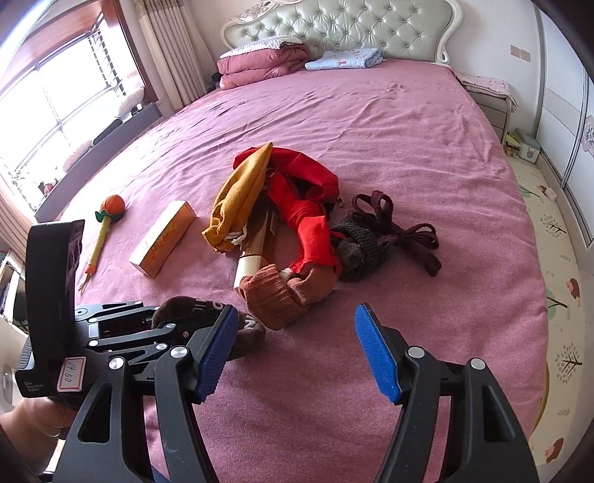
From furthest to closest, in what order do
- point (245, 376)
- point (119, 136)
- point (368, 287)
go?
point (119, 136) → point (368, 287) → point (245, 376)

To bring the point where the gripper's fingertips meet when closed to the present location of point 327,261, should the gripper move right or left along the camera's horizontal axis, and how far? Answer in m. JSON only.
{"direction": "right", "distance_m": 0.024}

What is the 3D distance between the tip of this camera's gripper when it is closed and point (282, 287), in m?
0.050

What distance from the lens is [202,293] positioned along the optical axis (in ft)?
0.798

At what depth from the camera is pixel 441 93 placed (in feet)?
1.803

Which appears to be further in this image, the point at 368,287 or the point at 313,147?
the point at 313,147

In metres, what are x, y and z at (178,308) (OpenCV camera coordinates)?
(-0.090, 0.045, 0.155)

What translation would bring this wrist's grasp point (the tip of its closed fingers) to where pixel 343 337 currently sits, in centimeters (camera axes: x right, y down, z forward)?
(3.9, 3.6, 4.9)

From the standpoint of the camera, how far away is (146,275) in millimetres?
281

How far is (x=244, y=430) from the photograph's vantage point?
0.136 m

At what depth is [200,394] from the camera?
0.198 feet

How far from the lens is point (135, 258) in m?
0.265

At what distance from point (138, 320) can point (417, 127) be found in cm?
55.9

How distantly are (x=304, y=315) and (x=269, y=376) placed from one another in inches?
2.50

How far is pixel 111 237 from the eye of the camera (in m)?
0.402

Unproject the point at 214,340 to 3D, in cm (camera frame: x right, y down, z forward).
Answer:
(-3.4, 3.8, 8.6)

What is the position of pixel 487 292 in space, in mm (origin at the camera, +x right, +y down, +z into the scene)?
(195, 43, 168)

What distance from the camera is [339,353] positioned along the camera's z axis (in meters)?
0.170

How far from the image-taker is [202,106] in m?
1.178

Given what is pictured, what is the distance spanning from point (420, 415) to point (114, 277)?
440 mm

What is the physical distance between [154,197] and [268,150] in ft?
1.177

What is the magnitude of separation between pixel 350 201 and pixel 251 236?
13.3cm

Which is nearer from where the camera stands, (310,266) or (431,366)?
(431,366)

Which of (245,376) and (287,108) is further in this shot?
(287,108)

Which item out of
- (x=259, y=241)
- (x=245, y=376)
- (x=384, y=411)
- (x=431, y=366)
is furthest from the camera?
(x=259, y=241)

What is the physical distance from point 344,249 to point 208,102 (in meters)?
1.572

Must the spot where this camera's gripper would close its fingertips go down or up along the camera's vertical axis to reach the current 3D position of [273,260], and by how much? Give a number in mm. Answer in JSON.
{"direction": "up", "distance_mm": 25}
